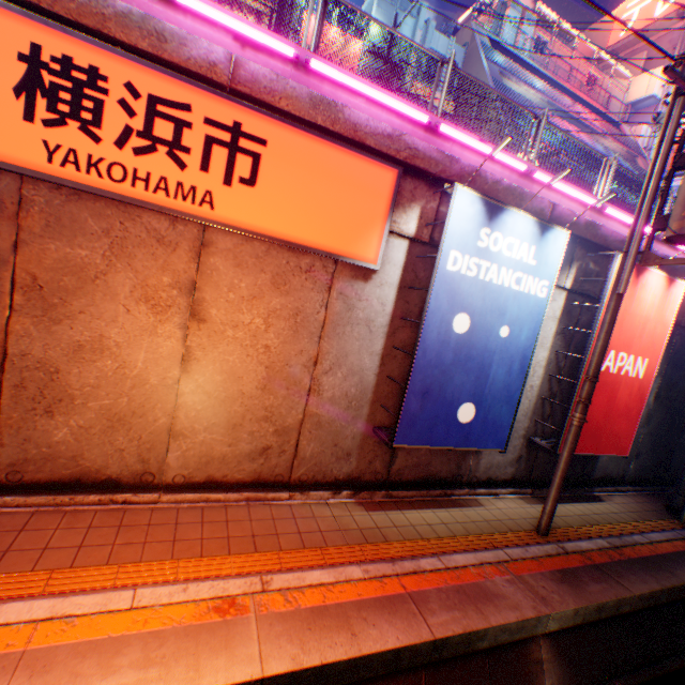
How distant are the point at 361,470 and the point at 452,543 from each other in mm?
1918

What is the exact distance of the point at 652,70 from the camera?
103 feet

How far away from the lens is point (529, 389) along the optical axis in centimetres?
775

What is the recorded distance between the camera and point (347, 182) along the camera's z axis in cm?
523

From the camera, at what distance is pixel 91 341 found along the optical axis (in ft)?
15.0

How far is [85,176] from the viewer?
4.10 meters

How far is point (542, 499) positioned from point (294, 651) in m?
7.00

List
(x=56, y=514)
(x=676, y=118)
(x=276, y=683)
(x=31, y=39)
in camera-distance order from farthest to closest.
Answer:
1. (x=676, y=118)
2. (x=56, y=514)
3. (x=31, y=39)
4. (x=276, y=683)

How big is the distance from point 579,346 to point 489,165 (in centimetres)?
469

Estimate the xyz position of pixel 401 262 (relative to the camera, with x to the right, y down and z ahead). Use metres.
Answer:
(1.04, -1.39, 5.99)

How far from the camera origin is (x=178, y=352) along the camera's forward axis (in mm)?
4980

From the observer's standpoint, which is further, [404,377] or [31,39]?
[404,377]

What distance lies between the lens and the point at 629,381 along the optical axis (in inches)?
312

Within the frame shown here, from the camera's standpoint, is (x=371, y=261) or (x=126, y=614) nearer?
(x=126, y=614)

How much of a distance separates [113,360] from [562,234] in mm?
7696

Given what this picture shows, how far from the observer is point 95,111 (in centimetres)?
402

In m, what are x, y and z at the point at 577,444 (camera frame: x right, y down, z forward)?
(5.27, 2.29, 7.68)

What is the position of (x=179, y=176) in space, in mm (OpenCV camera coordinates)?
(-2115, -2156, 4438)

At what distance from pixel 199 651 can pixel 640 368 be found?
32.3 feet

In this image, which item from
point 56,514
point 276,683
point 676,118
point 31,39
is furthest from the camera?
point 676,118

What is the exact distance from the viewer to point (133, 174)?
168 inches

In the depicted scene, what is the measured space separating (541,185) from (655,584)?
7641 mm

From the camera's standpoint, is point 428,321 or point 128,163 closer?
point 128,163
